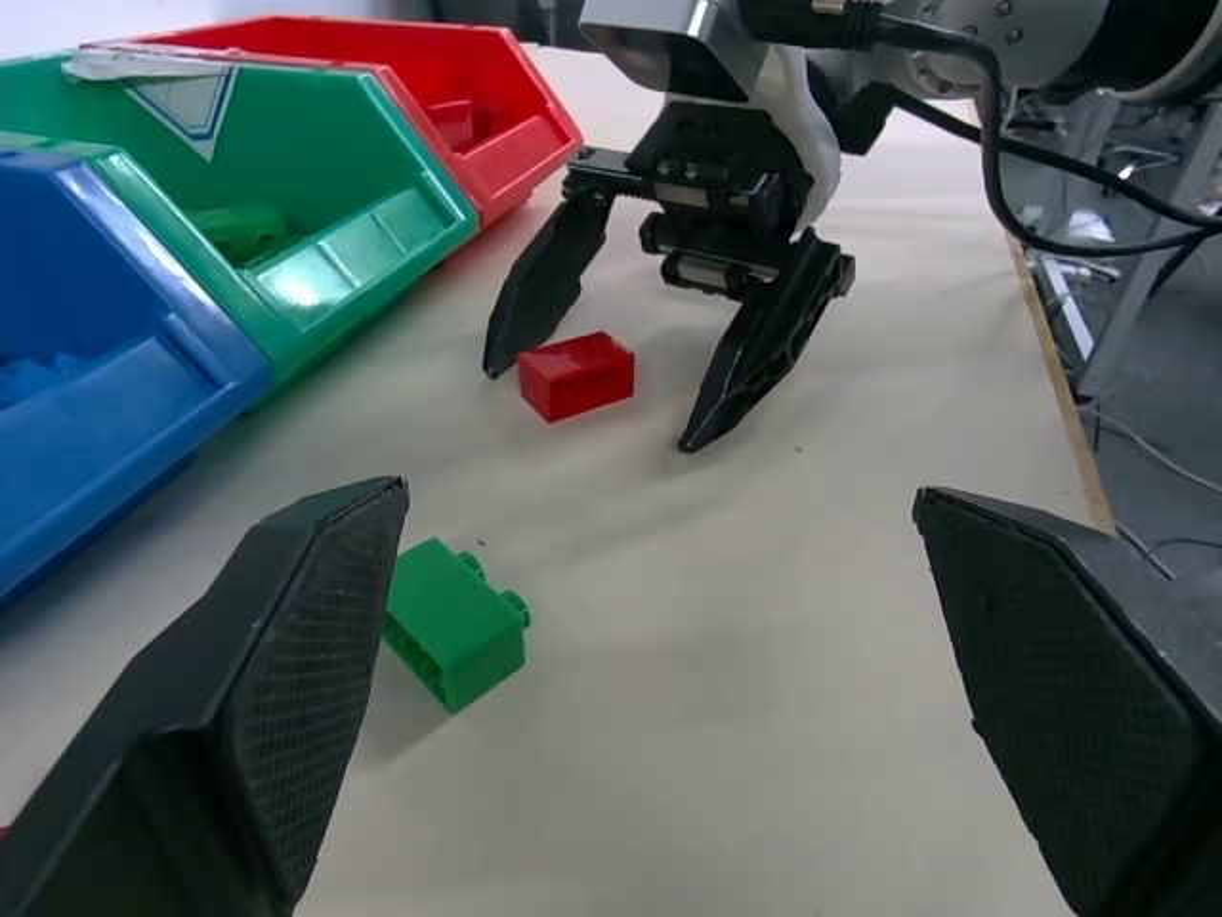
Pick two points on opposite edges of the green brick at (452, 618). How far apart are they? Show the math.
Actual size ~ 2.3 cm
Endpoints: (406, 661), (488, 586)
Size in the image = sqrt((488 - 406)**2 + (661 - 586)**2) = 111 px
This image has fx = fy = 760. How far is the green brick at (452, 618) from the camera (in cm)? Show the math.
Distance = focal length * actual size / size in the image = 760 * 2.3 / 111 = 15.7 cm
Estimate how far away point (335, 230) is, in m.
0.236
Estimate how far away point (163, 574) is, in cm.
17.6
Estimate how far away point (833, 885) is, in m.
0.118
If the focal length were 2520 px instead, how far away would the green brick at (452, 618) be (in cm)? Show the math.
Distance = focal length * actual size / size in the image = 2520 * 2.3 / 111 = 52.2 cm
